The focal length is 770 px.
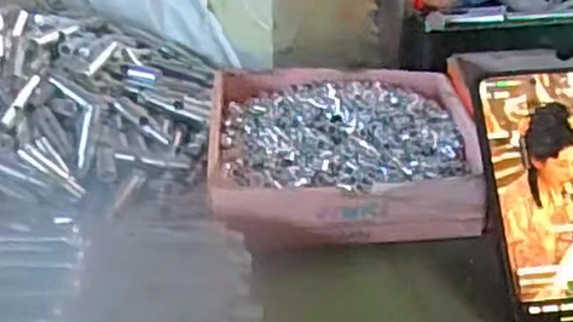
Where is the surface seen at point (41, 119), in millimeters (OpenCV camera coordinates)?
(-174, -29, 558)

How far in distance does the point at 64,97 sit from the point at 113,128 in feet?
0.159

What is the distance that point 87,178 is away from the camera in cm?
52.8

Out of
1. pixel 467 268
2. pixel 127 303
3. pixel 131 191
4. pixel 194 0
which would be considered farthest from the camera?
pixel 194 0

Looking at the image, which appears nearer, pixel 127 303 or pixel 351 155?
pixel 127 303

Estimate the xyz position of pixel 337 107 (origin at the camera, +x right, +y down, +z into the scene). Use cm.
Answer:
(3.5, -3.7, 52.7)

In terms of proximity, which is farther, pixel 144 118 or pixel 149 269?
pixel 144 118

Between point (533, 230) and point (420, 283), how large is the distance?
7.3 cm

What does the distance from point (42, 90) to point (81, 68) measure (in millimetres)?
36

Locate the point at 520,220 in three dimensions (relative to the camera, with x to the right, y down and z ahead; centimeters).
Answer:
(13.6, 3.5, 43.9)

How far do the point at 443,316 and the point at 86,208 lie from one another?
9.47 inches

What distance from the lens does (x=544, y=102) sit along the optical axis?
467 millimetres

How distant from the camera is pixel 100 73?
590 millimetres

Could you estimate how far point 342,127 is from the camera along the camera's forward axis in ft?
1.677

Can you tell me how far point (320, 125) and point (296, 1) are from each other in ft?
0.456

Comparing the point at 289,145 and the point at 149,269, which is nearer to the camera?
the point at 149,269

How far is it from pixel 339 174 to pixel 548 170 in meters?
0.127

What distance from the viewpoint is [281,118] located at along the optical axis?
1.707 ft

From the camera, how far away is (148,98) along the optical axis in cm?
57.9

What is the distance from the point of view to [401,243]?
472mm

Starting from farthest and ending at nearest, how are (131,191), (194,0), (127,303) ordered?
1. (194,0)
2. (131,191)
3. (127,303)

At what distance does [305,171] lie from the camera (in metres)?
0.478

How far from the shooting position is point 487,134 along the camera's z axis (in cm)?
45.6
